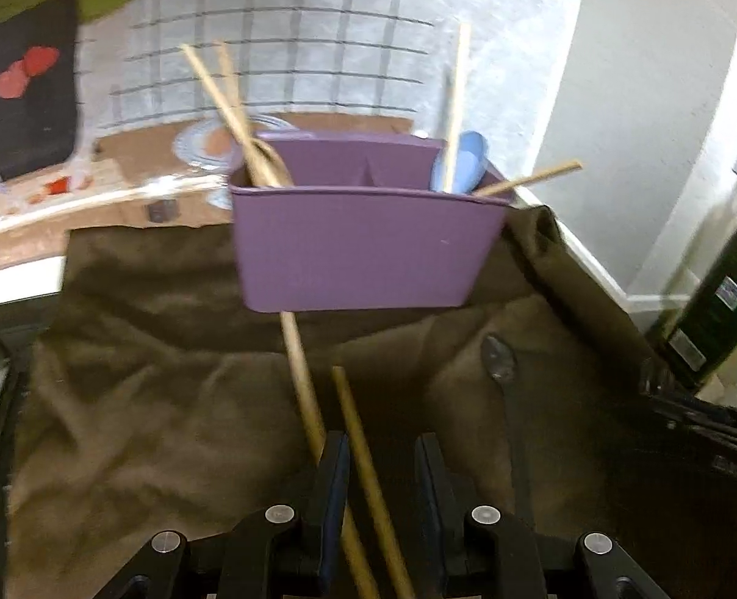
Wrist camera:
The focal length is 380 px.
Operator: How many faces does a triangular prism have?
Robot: A triangular prism has five faces.
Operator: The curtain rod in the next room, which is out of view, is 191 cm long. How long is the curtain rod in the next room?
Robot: 191 cm
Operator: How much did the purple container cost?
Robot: The photo doesn't show its price, so I can't tell.
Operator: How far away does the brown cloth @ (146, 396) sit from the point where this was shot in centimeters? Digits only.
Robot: 19.6
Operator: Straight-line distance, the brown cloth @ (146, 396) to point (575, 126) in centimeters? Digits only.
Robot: 43.0
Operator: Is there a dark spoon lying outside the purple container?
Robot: Yes, there is
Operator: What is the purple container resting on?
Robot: A dark brown cloth
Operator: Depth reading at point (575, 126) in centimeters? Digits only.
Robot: 31.0
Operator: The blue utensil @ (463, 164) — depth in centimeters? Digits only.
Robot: 26.7
